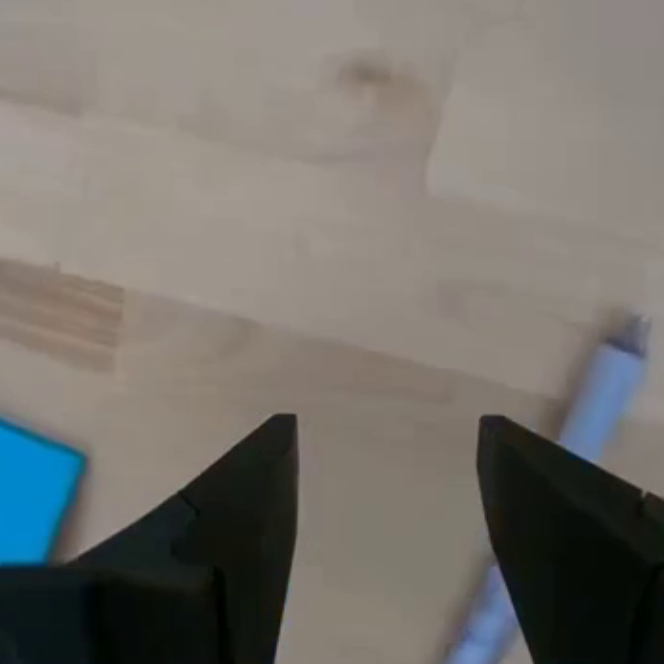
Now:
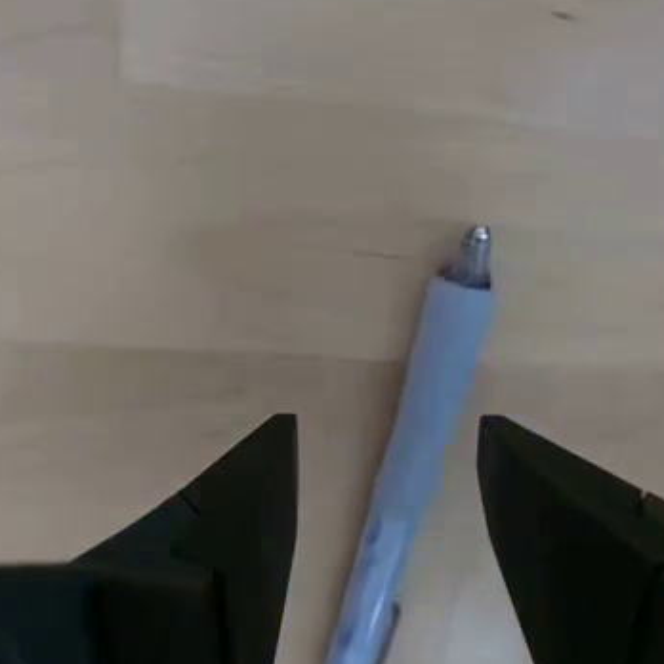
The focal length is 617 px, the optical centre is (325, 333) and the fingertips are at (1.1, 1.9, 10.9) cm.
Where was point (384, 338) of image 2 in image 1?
[559, 381]
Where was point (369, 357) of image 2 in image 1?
[545, 394]
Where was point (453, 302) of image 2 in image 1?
[611, 361]
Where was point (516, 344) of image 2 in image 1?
out of view
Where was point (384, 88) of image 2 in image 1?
[592, 213]
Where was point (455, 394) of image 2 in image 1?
[600, 436]
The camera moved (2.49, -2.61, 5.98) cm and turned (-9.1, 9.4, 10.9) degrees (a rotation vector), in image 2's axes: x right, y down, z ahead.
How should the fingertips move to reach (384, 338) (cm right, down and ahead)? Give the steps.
Match in image 1: (559, 381)
Lens distortion: small
With the camera's turn undone = (559, 381) rotated by (9.1, -9.4, -10.9) degrees = (446, 249)
Shift in y = 249 - 338 = -89 px
Pixels from centre = 249 - 333 = -84 px
Depth = (focal length · move down - pixels from centre · move ahead) / shift = (617 · (-2.61) - (-84) · 5.98) / (-89) = (-1610.37 - (-502.32)) / (-89) = -1108.05 / (-89) = 12.4 cm
Right of the camera = (x - centre x) · depth / focal length = (384 - 325) · 12.4 / 617 = 1.2 cm
Down from the camera = (y - centre y) · depth / focal length = (338 - 333) · 12.4 / 617 = 0.1 cm
From the fingertips = (right, down, depth) - fingertips = (1.2, 0.1, 12.4) - (1.1, 1.9, 10.9) = (0.1, -1.8, 1.5) cm
Would closing now pinch that exact spot? no
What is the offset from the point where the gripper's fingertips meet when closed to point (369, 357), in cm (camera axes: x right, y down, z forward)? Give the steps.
Match in image 1: (545, 394)
Lens distortion: small
With the camera's turn undone = (545, 394) rotated by (9.1, -9.4, -10.9) degrees = (435, 264)
Shift in y = 264 - 357 = -93 px
Pixels from centre = 264 - 333 = -69 px
Depth = (focal length · move down - pixels from centre · move ahead) / shift = (617 · (-2.61) - (-69) · 5.98) / (-93) = (-1610.37 - (-412.62)) / (-93) = -1197.75 / (-93) = 12.9 cm
Right of the camera = (x - centre x) · depth / focal length = (369 - 325) · 12.9 / 617 = 0.9 cm
Down from the camera = (y - centre y) · depth / focal length = (357 - 333) · 12.9 / 617 = 0.5 cm
From the fingertips = (right, down, depth) - fingertips = (0.9, 0.5, 12.9) - (1.1, 1.9, 10.9) = (-0.2, -1.4, 2.0) cm
Would closing now pinch that exact spot? no
